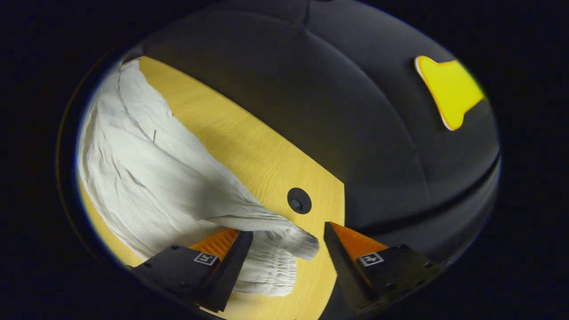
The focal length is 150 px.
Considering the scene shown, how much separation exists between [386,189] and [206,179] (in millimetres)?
414

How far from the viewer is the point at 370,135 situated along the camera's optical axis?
22.9 cm

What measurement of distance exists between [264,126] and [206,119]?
13.8 centimetres

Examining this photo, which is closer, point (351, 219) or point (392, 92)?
point (392, 92)

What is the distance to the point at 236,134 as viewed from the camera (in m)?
0.262

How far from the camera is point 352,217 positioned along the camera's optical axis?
1.301 ft

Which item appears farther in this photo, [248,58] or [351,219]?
[351,219]

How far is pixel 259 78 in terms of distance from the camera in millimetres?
226

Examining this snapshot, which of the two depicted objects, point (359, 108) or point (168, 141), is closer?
point (168, 141)

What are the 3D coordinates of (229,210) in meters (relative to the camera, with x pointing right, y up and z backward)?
(-0.071, -0.068, -0.162)

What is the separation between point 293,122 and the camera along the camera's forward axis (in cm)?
29.1

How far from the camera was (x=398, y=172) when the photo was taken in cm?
25.7

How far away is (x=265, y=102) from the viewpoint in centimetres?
27.6

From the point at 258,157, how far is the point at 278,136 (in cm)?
10.3

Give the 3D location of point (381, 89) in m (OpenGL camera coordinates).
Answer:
(0.144, 0.126, -0.149)

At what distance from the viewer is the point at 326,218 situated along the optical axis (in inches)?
10.79

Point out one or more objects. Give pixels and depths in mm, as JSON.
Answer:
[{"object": "wooden table", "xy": [249, 146], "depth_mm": 263}]

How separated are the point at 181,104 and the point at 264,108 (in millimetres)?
187
